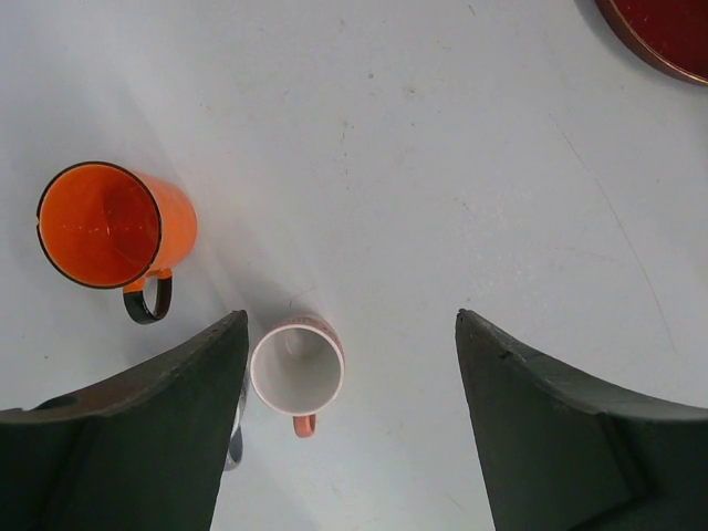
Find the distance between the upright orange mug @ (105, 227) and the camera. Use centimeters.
37.0
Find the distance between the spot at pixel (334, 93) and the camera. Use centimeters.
37.6
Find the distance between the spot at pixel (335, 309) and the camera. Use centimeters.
39.5
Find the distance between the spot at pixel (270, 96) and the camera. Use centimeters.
37.5
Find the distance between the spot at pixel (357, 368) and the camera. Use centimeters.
40.1
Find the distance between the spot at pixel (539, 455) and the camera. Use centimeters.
8.3
